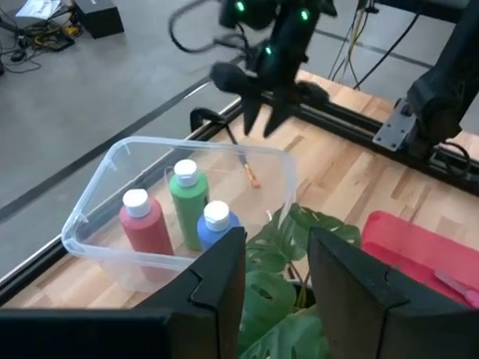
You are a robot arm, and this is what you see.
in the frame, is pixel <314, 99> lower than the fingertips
no
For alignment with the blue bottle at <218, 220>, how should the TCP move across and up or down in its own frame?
left: 4.4 centimeters, down: 10.3 centimeters
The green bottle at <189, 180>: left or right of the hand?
left
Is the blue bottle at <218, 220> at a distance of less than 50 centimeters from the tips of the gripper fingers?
yes
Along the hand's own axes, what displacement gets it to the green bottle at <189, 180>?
left: 8.4 centimeters, down: 7.9 centimeters, forward: 27.8 centimeters
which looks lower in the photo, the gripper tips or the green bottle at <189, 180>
the gripper tips
